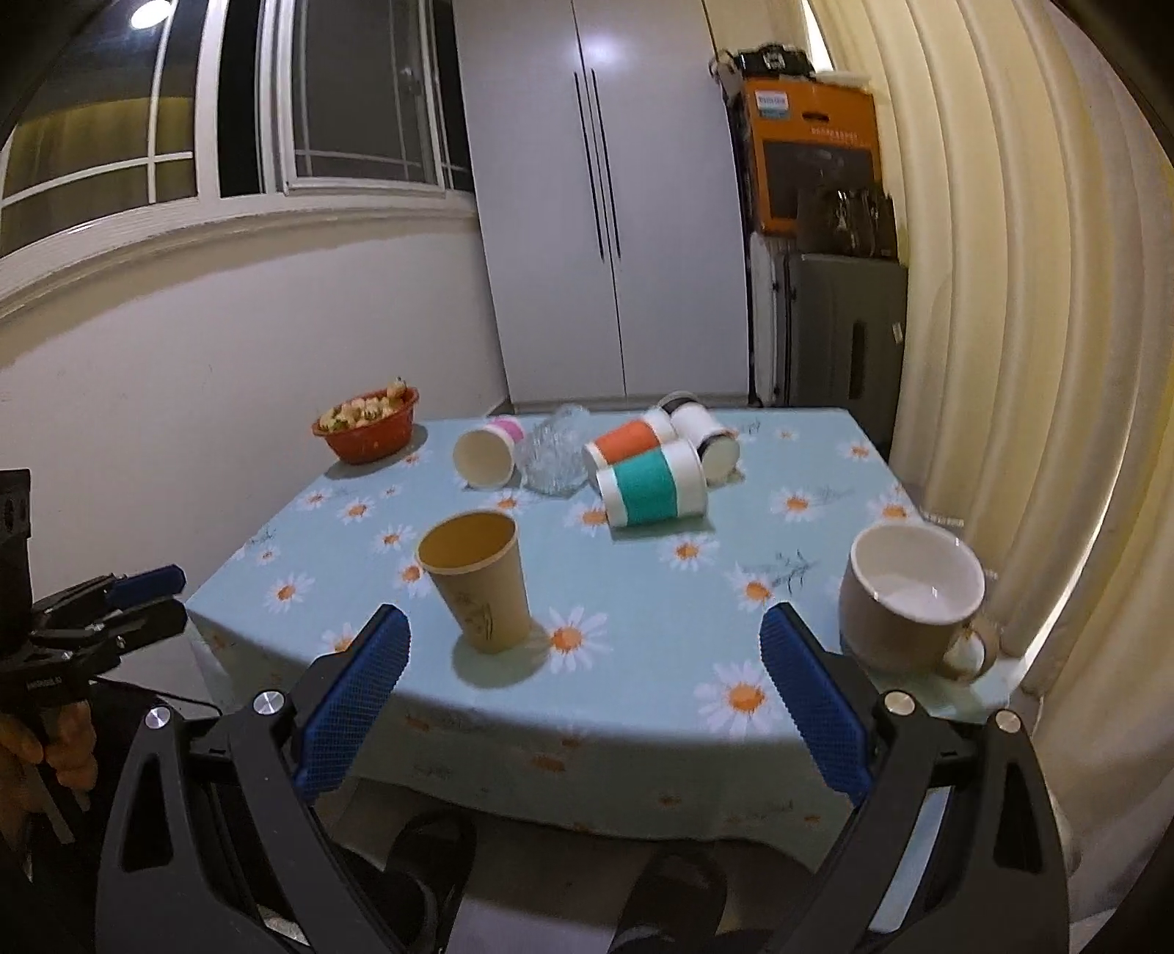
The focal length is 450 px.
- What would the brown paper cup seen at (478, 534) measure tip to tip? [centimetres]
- 10.0 centimetres or so.
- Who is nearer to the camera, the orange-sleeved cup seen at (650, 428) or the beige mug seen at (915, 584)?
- I'd say the beige mug.
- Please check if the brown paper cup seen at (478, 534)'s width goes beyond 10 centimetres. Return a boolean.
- False
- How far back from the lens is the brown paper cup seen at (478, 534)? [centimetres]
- Approximately 31.5 centimetres.
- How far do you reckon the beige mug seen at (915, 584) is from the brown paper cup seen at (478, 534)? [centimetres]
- I get 32.1 centimetres.
